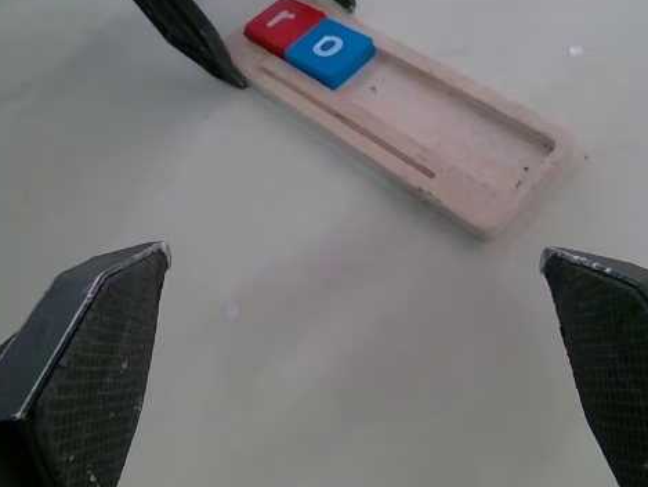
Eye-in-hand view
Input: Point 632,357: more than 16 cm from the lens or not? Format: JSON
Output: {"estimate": false}
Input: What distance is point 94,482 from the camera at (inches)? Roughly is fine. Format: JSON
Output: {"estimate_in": 3}
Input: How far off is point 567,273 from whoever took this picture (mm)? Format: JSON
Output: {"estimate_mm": 95}
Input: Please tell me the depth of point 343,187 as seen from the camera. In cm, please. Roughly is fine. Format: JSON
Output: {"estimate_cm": 22}
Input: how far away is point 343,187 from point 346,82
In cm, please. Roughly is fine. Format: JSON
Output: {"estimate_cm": 6}
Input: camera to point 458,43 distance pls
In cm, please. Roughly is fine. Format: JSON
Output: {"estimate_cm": 26}
